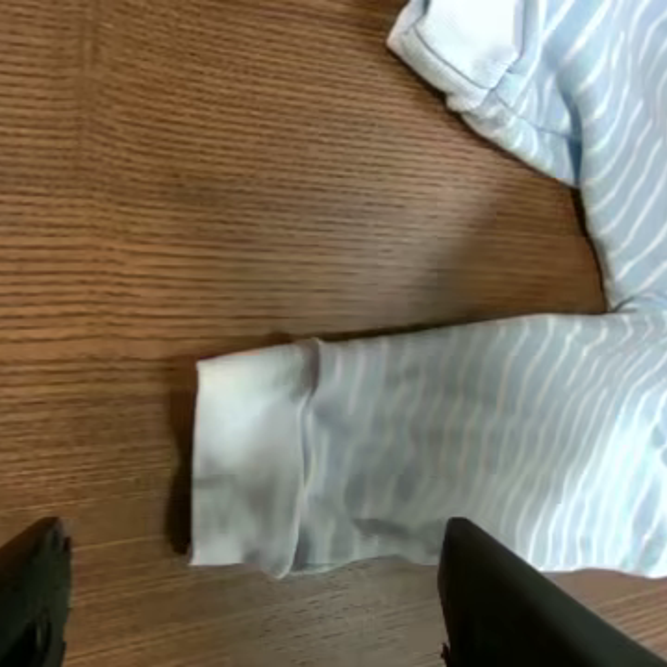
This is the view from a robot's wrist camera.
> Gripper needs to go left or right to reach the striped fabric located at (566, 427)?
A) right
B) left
A
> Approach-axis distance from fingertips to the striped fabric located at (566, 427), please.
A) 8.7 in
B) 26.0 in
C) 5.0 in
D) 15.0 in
C
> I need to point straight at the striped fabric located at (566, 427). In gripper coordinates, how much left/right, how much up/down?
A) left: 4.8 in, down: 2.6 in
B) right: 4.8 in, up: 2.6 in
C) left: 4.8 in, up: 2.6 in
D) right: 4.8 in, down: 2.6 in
D
